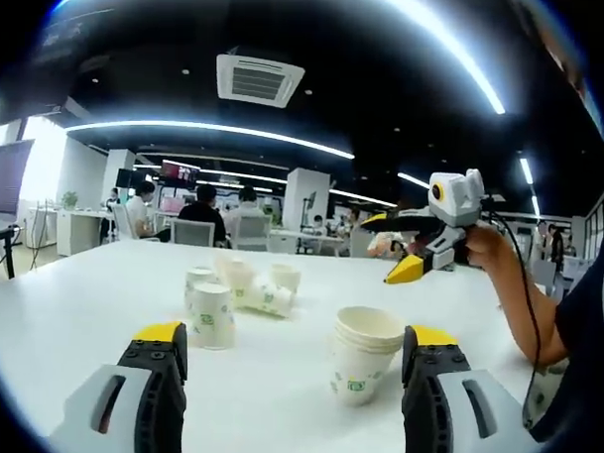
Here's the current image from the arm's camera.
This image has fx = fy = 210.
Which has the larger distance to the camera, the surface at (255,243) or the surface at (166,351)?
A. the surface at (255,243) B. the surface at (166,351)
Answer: A
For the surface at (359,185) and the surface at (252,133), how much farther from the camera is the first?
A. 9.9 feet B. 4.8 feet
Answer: B
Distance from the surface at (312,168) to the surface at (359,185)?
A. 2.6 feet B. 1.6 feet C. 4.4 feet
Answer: C
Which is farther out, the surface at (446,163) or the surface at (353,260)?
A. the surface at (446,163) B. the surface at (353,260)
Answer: A
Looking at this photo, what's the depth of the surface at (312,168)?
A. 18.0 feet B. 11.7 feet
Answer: A
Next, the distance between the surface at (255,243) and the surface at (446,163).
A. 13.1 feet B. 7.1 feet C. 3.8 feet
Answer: A
